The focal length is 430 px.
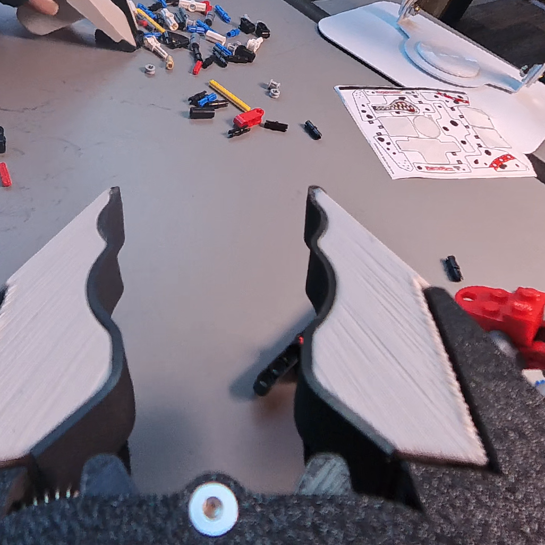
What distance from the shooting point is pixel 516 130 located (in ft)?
1.272

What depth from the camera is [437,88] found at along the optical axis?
0.385m

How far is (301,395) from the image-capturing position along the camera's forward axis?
0.081 metres

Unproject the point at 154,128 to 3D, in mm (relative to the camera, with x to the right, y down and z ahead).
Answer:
(-78, -93, 260)

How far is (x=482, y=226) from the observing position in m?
0.302

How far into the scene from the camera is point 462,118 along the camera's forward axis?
36.8 cm

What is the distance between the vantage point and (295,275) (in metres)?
0.231

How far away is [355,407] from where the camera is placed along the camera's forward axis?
7.2 centimetres

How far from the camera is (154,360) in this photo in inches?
7.13

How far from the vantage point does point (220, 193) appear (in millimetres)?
247
